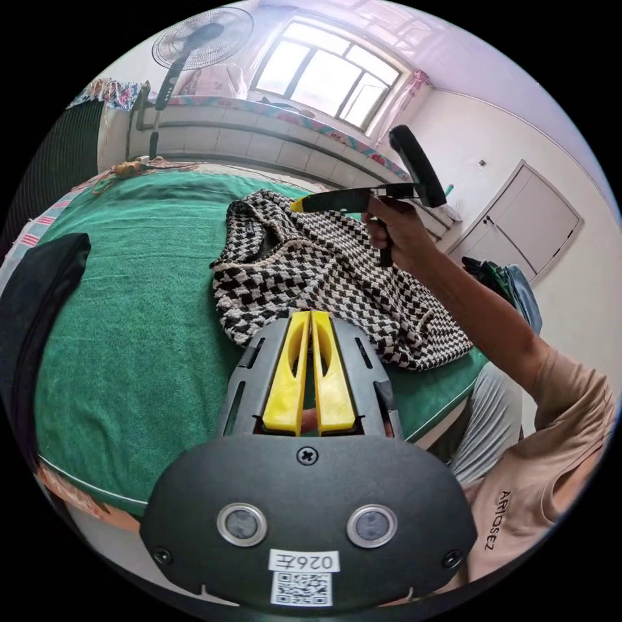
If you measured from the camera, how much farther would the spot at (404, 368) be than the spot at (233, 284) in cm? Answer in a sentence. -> The depth of the spot at (404, 368) exceeds that of the spot at (233, 284) by 7.6 cm.
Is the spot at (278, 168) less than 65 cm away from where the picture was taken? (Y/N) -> N.
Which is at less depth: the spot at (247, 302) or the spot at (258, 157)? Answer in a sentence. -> In the depth comparison of the spot at (247, 302) and the spot at (258, 157), the closer one is the spot at (247, 302).
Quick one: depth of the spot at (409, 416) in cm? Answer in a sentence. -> The camera is separated from the spot at (409, 416) by 23.1 cm.
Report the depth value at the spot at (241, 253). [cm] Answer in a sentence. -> From the look of it, the spot at (241, 253) is 25.7 cm from the camera.
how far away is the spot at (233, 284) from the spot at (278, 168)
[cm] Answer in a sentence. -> The distance of the spot at (278, 168) from the spot at (233, 284) is about 134.5 cm.
